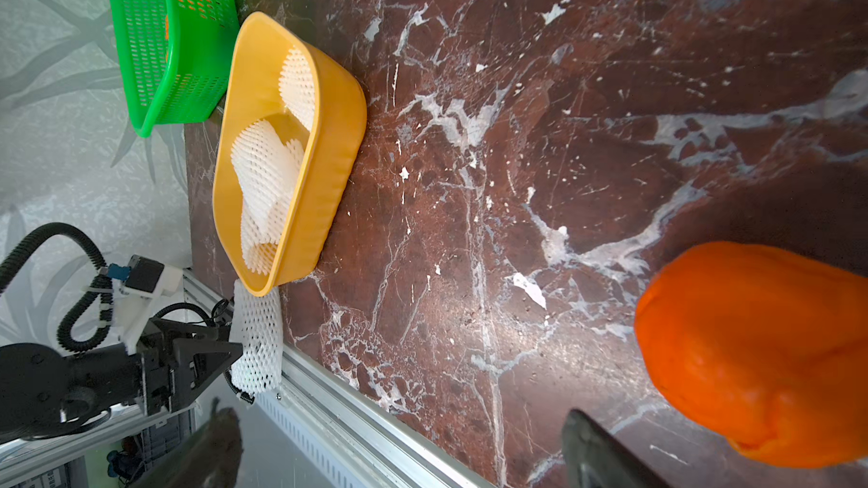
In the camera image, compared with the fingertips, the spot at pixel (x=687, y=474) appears lower.
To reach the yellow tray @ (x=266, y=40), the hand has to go left.
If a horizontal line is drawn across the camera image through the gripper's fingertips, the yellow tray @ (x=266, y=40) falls above it.
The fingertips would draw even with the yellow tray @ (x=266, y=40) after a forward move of 0.288 meters.
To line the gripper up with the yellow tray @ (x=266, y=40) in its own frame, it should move 0.128 meters left and 0.107 meters up.
